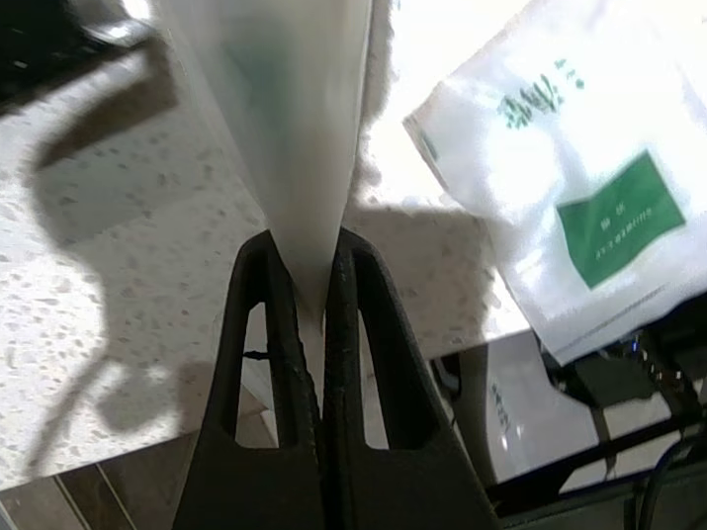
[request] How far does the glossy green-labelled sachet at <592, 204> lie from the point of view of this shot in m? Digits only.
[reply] 0.174
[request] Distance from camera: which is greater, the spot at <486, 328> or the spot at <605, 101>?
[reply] spot at <486, 328>
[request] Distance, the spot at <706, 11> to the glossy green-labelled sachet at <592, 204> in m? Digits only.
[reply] 0.056
